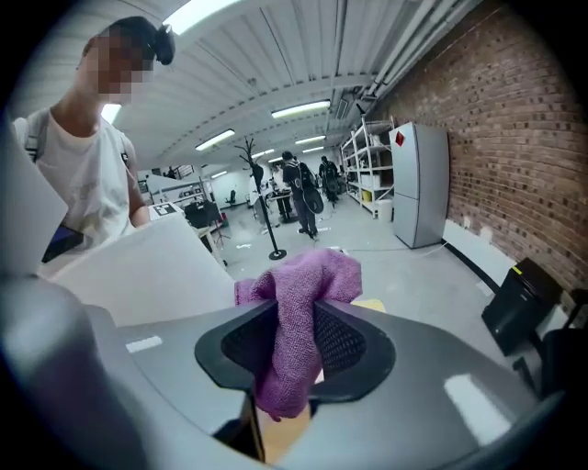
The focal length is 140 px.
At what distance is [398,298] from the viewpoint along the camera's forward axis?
3.208 feet

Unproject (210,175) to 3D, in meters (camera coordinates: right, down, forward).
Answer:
(-3.222, -2.102, 4.549)

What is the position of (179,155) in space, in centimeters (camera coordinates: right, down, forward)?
(-352.9, -229.8, 314.9)

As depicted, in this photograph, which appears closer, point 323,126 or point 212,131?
point 212,131

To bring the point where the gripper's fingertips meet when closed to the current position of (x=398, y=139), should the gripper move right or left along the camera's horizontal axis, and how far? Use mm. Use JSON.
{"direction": "right", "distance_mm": 1199}

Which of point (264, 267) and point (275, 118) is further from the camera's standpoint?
point (275, 118)

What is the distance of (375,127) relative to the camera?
81.01 inches

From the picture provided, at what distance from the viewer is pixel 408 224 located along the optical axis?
1.480m

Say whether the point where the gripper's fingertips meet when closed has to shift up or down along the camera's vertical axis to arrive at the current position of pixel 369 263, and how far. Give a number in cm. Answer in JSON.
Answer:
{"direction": "down", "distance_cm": 32.9}

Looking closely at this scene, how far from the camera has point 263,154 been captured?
4.709 metres

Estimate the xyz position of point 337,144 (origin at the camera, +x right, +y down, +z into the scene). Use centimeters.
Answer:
(148.3, -313.6, 442.3)

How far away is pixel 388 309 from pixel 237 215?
16.077 feet

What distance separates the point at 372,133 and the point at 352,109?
114.9 centimetres

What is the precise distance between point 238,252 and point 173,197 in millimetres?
3003

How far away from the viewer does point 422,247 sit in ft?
4.780

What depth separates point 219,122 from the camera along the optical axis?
2.451 meters

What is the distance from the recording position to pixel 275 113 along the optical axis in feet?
7.320

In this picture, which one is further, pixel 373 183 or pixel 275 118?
pixel 275 118

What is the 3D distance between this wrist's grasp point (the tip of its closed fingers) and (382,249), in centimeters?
196.0

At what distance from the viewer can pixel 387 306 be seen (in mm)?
954

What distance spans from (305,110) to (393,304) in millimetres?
4318

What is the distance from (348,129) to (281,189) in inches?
139.79

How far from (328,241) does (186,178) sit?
5.798m

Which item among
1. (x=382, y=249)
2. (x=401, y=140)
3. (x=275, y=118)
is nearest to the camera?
(x=401, y=140)

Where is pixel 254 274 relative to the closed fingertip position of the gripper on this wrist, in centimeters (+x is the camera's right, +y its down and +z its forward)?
(-56.4, 53.4, 167.6)

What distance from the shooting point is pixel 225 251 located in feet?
8.785

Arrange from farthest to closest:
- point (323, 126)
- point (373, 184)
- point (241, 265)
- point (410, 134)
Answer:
1. point (323, 126)
2. point (373, 184)
3. point (241, 265)
4. point (410, 134)
